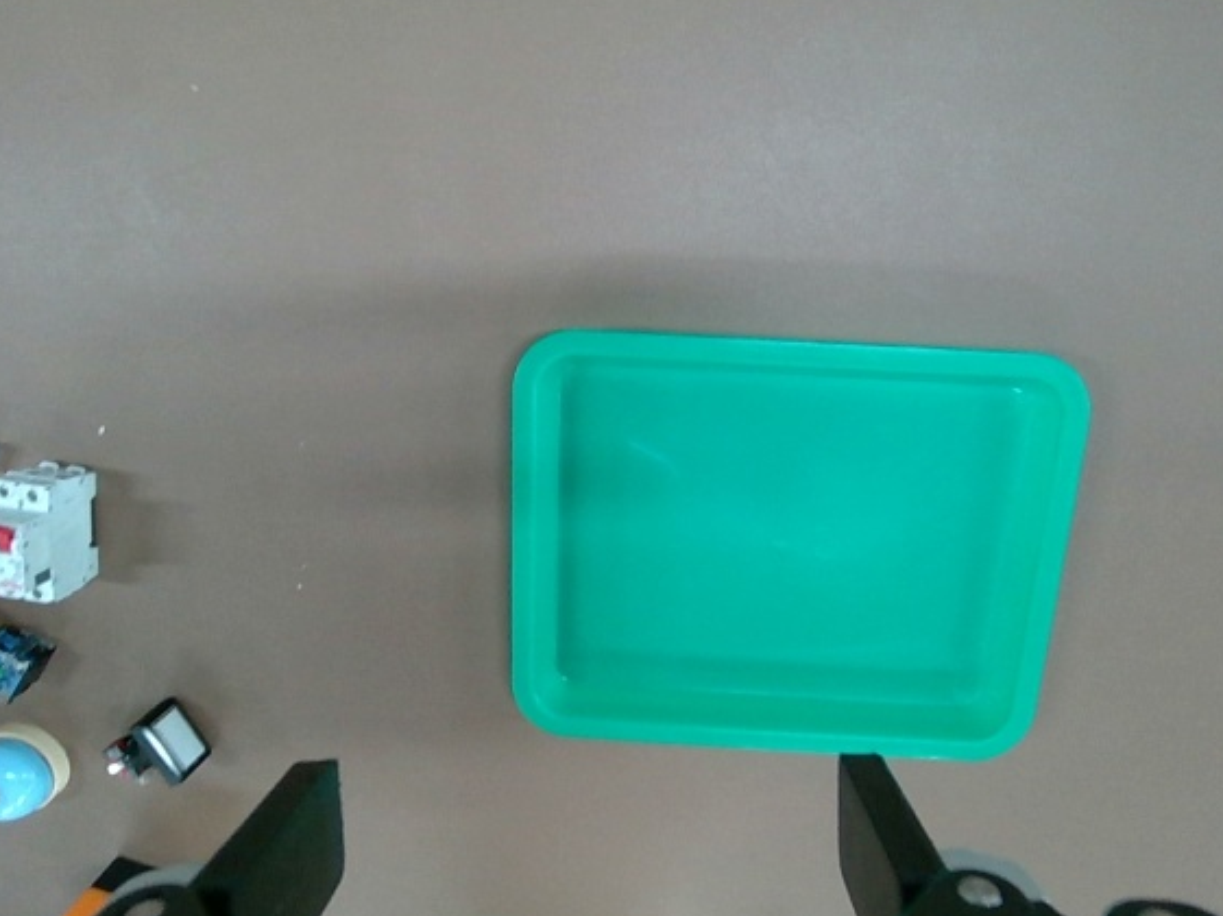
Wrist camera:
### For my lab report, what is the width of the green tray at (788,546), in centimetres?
33.2 cm.

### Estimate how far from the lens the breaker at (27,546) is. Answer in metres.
0.494 m.

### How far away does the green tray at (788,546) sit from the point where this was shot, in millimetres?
536 mm.

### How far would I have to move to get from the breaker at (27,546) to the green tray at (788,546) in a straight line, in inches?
18.0 in.

